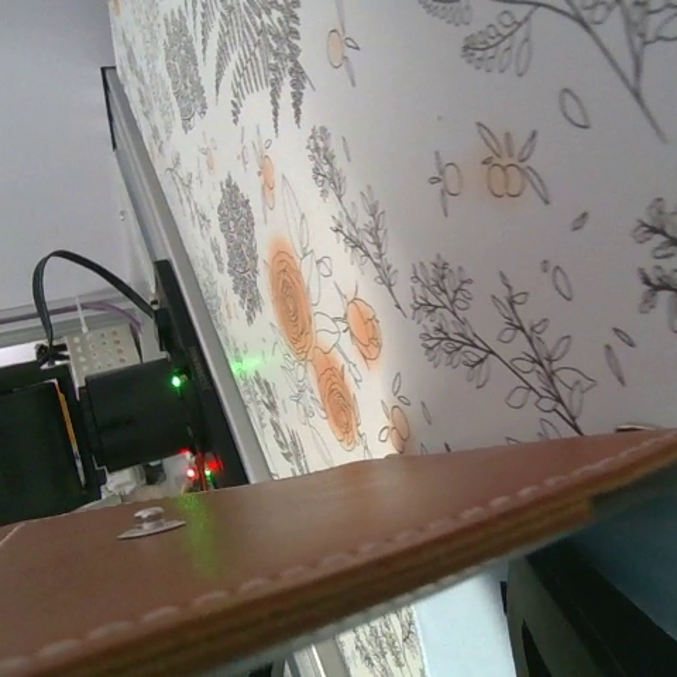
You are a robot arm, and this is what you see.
**on the wrist cam picture how far up or down is the brown card holder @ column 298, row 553 from where the fingers aim
Measure in cm. Answer in a sentence.**
Seen from the wrist camera, the brown card holder sits off the gripper axis vertically, at 3.0 cm up.

**How much left-right adjustment before the fingers are lined up with the brown card holder? Measure in cm. Answer in a sentence.**
The TCP must translate sideways to align with the brown card holder, by 1.0 cm to the left.

**What distance is the brown card holder from the camera at? Measure in cm. Answer in a sentence.**
From where the picture was taken, the brown card holder is about 5.5 cm away.

